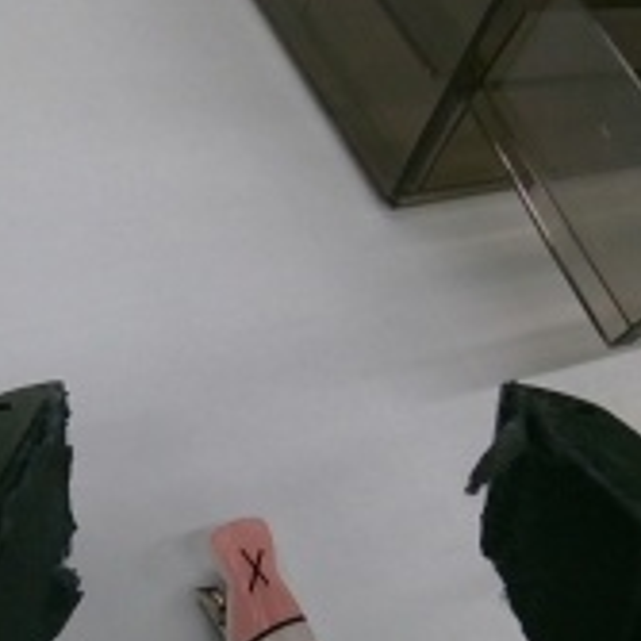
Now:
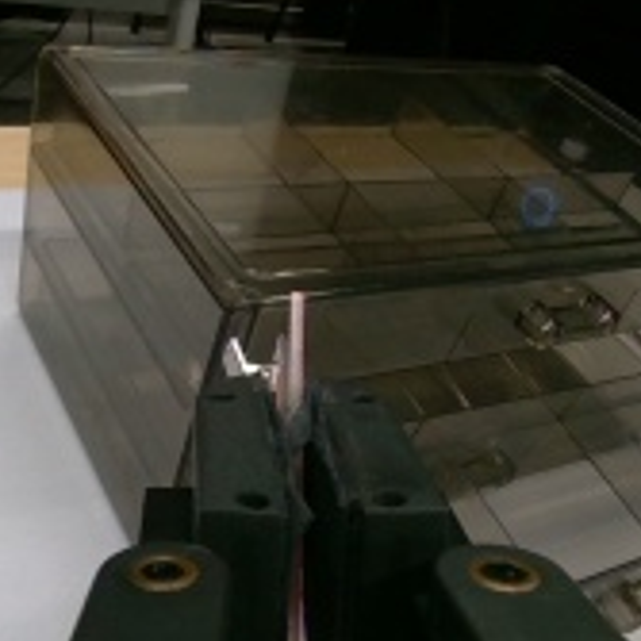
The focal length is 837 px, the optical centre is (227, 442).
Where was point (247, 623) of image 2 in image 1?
on the gripper
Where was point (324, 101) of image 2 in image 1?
out of view
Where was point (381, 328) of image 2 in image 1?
out of view
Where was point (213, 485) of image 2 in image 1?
on the gripper
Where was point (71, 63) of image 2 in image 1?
out of view
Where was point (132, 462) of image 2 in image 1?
[380, 48]
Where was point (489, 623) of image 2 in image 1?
on the gripper
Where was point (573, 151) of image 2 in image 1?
out of view
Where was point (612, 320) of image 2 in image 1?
out of view
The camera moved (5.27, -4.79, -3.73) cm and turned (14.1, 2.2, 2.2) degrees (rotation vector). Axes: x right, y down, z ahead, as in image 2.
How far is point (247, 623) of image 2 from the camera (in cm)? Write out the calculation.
Match in image 1: it moves with the camera, so can't triangulate
Depth ≈ 8.2 cm
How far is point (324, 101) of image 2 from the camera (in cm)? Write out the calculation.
Match in image 1: out of view, so can't triangulate
Depth ≈ 30.3 cm
